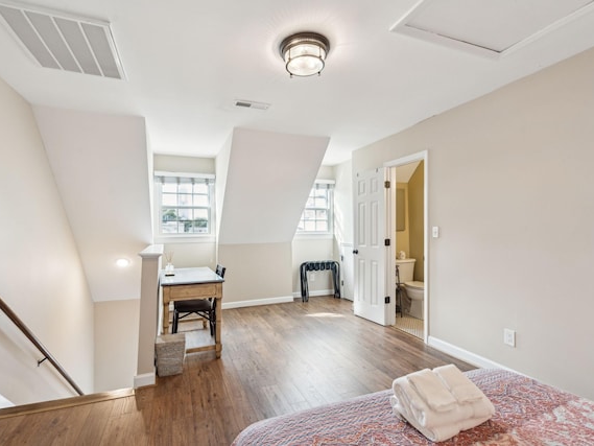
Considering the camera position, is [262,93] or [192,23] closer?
[192,23]

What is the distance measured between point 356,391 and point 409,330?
1659 mm

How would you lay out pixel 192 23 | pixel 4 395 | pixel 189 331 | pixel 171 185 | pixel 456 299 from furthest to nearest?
pixel 171 185, pixel 189 331, pixel 456 299, pixel 4 395, pixel 192 23

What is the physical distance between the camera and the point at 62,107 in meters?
2.92

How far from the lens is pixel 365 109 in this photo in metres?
3.08

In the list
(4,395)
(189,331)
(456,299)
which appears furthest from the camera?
(189,331)

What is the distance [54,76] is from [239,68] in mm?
1470

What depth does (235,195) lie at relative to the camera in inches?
169

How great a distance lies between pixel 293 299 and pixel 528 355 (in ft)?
11.3

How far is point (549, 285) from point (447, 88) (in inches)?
69.6

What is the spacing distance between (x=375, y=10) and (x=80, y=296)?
14.9ft

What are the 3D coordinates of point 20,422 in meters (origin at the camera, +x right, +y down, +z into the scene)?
(-1.81, 1.30, 1.96)

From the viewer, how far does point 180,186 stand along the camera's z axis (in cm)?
496

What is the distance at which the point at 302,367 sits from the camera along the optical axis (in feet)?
9.39

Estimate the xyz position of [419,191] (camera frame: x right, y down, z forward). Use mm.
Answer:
(1915, -493, 4847)

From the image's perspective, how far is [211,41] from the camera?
195 centimetres

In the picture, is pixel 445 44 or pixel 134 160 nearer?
pixel 445 44

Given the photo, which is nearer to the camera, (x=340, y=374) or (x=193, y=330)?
(x=340, y=374)

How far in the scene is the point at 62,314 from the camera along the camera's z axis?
3.35 metres

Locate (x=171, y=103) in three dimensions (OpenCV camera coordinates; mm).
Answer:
(-1194, -1132, 2885)

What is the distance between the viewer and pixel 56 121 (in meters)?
3.00

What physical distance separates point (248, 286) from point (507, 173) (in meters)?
3.75

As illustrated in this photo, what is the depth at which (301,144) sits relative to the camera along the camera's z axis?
4072 millimetres
